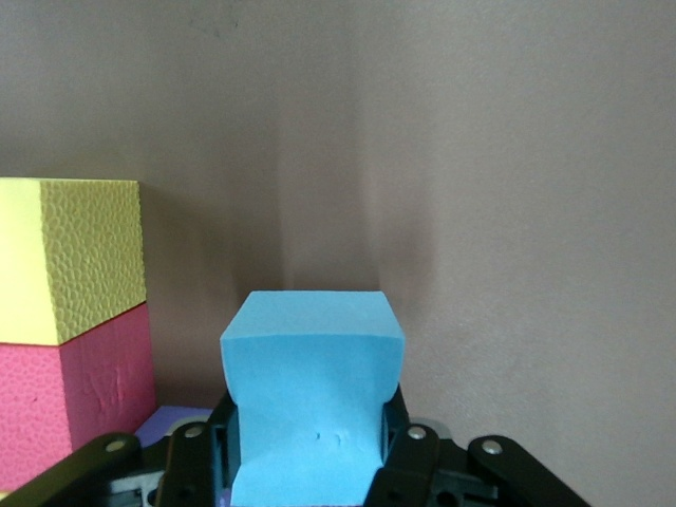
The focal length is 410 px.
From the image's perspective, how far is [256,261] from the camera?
194mm

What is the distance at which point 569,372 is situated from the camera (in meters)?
0.187

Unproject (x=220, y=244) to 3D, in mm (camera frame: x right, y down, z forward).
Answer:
(-58, -6, 195)

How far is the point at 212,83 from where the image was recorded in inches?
7.18

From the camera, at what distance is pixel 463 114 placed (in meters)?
0.173

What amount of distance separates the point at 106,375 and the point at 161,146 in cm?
10.5

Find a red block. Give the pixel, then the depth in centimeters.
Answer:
(69,396), 15.1 centimeters

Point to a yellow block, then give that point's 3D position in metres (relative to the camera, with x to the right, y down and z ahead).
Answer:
[69, 259], at (-0.102, 0.000, 0.153)

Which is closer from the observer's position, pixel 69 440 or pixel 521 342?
pixel 69 440

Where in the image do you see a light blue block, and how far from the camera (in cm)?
[312,392], 13.0 cm

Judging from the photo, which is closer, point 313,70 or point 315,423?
point 315,423

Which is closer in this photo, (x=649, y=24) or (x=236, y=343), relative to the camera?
(x=236, y=343)

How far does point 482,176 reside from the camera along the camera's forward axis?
0.578 ft

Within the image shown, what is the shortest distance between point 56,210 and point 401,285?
14.0cm

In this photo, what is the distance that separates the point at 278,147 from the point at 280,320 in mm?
85

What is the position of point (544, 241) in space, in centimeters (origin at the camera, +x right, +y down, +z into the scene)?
(8.9, -0.7, 17.8)

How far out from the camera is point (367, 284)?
0.624 ft

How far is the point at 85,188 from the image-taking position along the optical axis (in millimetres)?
159

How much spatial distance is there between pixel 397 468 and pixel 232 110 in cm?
15.8

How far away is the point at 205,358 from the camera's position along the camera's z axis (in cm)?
20.6
